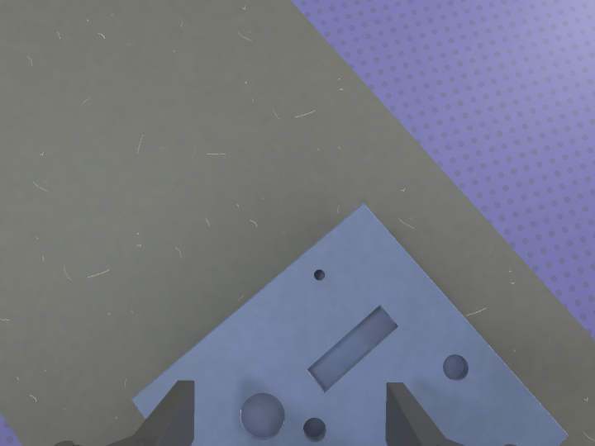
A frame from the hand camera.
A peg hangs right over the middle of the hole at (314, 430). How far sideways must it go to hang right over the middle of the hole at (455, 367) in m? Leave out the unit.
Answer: 0.067
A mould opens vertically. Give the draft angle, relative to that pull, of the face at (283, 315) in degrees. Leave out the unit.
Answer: 90
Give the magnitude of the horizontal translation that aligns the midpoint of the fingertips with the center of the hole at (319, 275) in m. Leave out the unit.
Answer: 0.050
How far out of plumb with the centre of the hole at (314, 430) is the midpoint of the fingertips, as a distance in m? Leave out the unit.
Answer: 0.020
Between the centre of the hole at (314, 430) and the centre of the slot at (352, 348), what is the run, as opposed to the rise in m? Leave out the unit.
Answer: 0.038
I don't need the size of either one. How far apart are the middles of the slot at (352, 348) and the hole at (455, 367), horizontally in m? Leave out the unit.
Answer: 0.046
